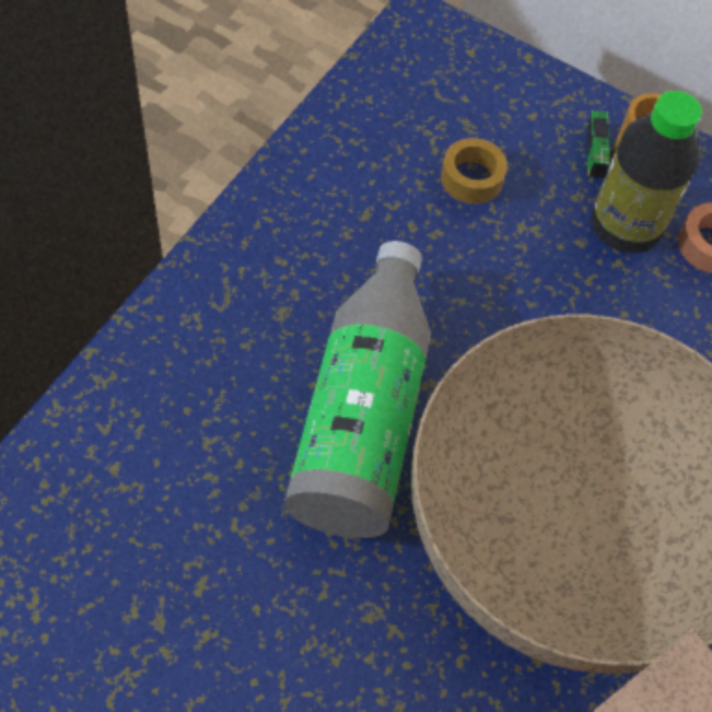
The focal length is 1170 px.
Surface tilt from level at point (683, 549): 32 degrees
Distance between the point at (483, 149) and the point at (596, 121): 9 cm
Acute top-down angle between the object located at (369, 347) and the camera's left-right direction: 77 degrees
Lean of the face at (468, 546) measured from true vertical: 57 degrees
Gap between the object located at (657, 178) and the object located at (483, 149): 7 cm
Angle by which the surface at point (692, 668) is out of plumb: 90 degrees
